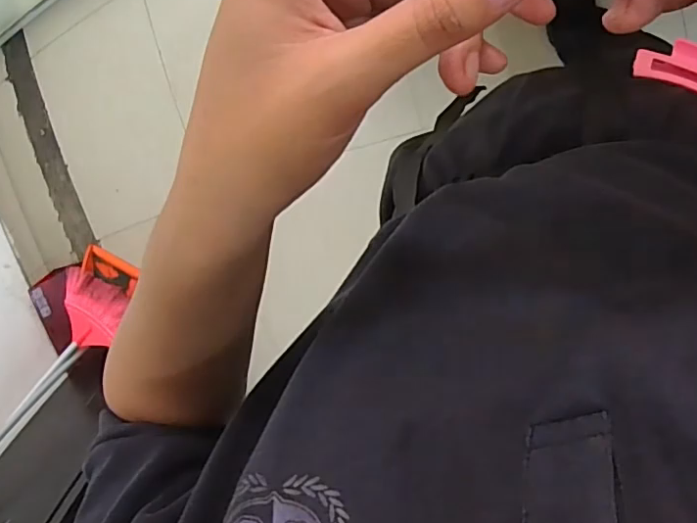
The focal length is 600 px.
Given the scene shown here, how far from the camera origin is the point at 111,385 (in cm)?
29.5

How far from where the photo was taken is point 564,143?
31.1 centimetres

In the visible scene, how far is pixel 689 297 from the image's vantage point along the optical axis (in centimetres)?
17.8

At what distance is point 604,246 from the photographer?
0.216 meters

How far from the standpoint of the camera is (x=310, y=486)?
18.5 centimetres

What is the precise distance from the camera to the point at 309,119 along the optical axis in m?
0.147
